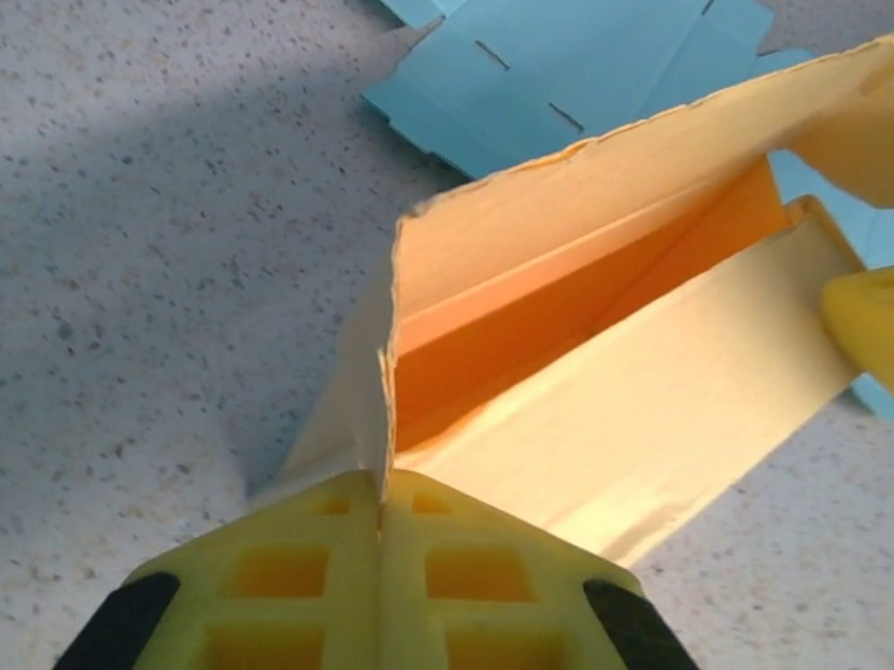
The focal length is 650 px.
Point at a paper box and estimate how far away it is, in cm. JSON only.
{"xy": [573, 262], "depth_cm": 14.3}
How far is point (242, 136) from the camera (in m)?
0.239
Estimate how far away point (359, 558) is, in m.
0.067
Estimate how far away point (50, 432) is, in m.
0.180
